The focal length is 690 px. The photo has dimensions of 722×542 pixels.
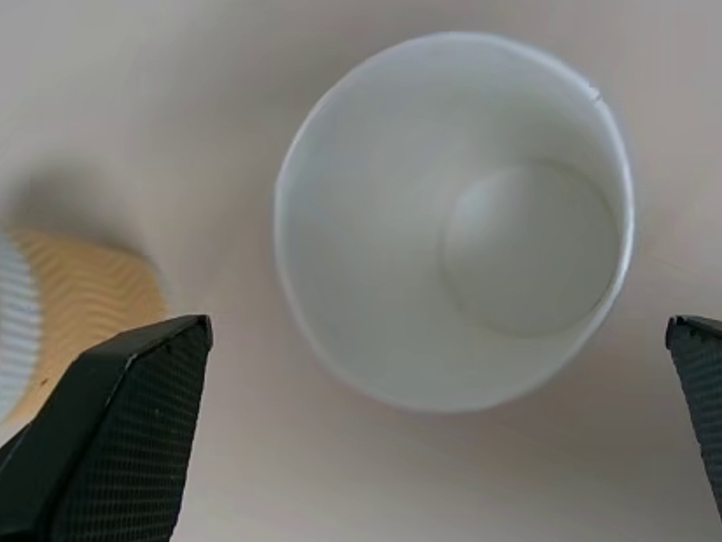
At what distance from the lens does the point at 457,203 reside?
20.9cm

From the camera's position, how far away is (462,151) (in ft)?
0.651

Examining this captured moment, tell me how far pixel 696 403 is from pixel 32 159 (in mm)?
289

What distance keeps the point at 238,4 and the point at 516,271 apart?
0.470ft

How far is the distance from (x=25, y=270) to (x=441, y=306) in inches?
4.81

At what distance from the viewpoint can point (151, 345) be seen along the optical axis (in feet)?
0.268

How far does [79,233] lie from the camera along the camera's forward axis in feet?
0.951

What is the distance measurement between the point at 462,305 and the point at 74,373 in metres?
0.153

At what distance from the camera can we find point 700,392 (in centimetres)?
9.5

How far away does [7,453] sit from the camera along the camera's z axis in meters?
0.067

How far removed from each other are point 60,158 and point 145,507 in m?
0.253

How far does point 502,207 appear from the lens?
0.212 m

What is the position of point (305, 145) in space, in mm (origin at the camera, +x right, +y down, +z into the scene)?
(-13, -29, 161)

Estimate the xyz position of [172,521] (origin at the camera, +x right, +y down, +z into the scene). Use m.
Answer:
(-0.024, 0.032, 0.086)

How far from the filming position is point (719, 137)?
7.47 inches

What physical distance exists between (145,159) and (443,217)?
5.09 inches

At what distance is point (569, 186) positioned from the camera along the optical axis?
20.3 cm

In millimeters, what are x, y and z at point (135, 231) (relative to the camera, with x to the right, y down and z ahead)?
(-90, -16, 277)
